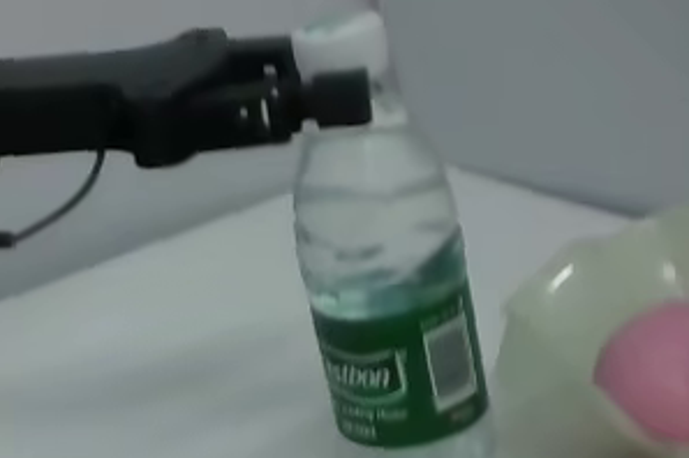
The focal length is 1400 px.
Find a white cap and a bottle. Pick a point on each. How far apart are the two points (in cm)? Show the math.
White cap: pixel (345, 45), depth ≈ 47.2 cm
Bottle: pixel (382, 260), depth ≈ 49.3 cm
Gap across the image ≈ 7.2 cm
Depth gap = 49.3 - 47.2 = 2.1 cm
Distance = √(gap across the image² + depth gap²) = √(7.2² + 2.1²) = 7.5 cm
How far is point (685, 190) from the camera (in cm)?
71.7
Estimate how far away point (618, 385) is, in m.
0.492
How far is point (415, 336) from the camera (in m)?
0.499
